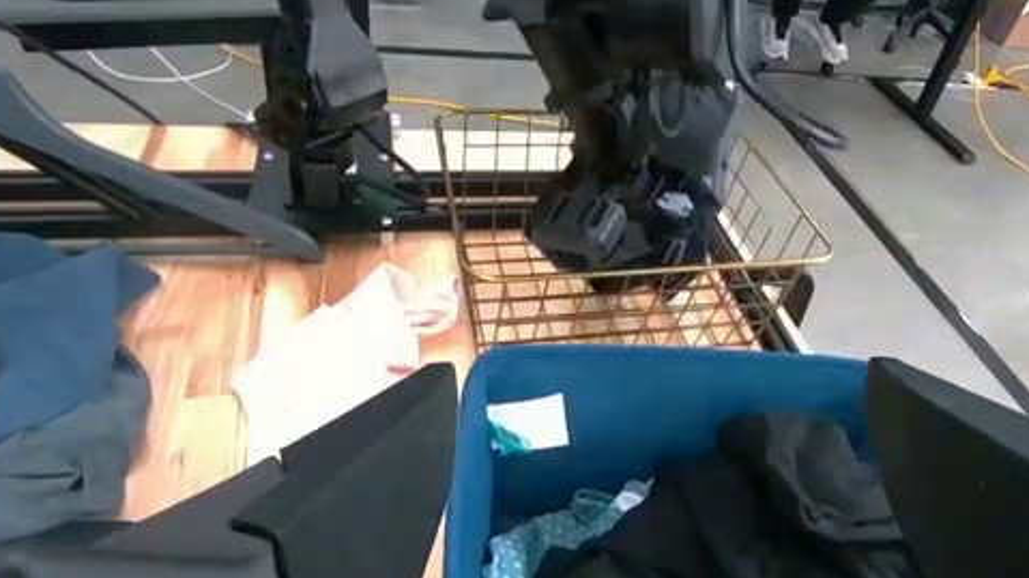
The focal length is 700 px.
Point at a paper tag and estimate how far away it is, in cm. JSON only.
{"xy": [533, 420], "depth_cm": 40.7}
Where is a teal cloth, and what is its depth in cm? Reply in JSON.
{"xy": [553, 525], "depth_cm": 41.8}
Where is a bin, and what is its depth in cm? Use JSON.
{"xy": [651, 396], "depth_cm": 41.8}
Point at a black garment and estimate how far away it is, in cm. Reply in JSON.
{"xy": [752, 564], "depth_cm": 33.7}
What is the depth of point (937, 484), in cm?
8.7
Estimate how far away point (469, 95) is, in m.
2.699
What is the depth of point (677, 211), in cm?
48.2
